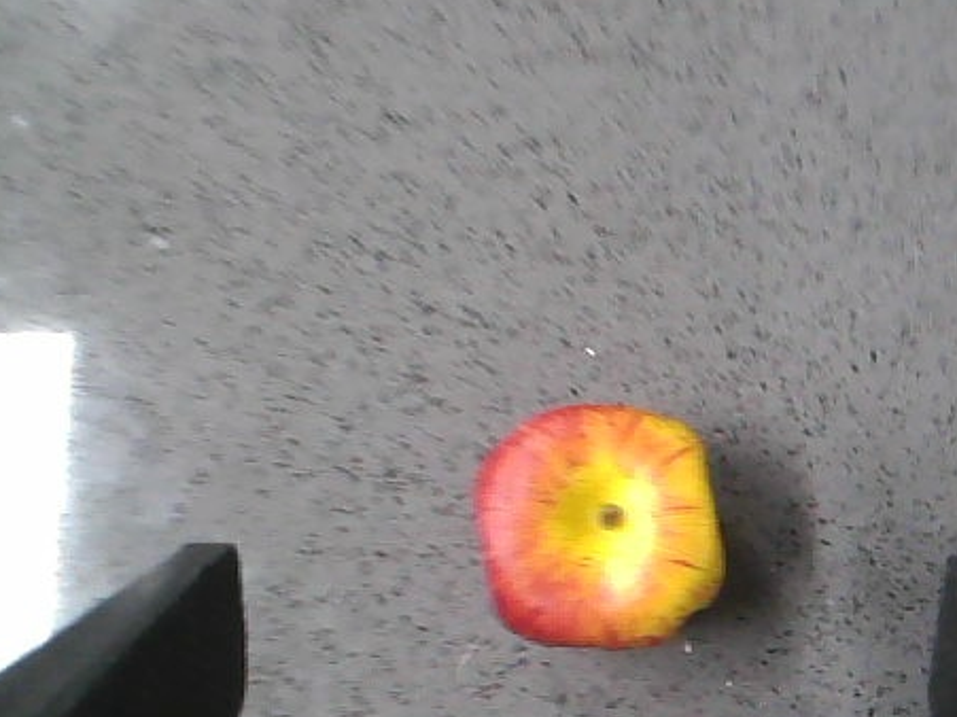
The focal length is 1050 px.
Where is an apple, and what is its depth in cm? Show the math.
Pixel: (593, 501)
Edges: (577, 406), (619, 649)
Size in the image = sqrt((619 - 577)^2 + (649 - 406)^2) = 247 px
Physical size ≈ 5.9 cm
Depth = focal length * physical size / size in the image = 1050 * 5.9 / 247 = 25.1 cm
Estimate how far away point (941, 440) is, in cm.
31.9
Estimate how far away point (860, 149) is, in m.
0.343
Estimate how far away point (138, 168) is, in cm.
34.1
